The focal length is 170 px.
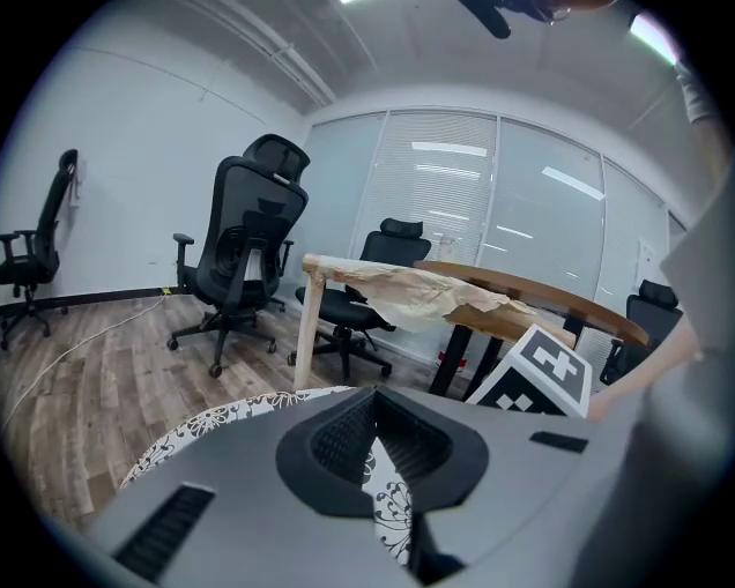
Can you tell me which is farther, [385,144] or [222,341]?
[385,144]

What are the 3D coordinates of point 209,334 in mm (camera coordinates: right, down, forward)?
(-1091, 274, 952)

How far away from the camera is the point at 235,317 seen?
101.9cm

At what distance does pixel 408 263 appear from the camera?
117.3 cm

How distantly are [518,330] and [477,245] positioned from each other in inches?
49.43

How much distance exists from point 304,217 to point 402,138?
51.90 inches

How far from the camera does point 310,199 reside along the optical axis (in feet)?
5.893

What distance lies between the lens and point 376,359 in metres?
1.090

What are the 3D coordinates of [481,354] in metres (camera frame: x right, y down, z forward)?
(0.880, 0.463, 1.165)

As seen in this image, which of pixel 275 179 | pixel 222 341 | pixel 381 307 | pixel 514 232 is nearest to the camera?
pixel 381 307

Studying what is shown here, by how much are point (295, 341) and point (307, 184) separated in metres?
1.740

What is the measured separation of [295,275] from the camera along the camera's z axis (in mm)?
1975

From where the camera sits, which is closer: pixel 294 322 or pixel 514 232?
pixel 514 232

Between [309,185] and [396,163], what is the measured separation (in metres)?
1.035

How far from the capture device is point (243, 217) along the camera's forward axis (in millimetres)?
664

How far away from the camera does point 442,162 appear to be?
121.3 centimetres

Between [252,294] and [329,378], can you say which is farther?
[329,378]

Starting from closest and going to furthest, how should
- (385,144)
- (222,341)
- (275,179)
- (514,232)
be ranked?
(275,179)
(222,341)
(514,232)
(385,144)

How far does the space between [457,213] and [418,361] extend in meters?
1.265

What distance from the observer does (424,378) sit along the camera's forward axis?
1170 mm

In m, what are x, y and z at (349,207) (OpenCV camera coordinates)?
(-0.174, -0.841, 1.591)

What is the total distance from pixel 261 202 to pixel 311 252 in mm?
1154

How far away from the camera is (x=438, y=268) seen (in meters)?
0.445
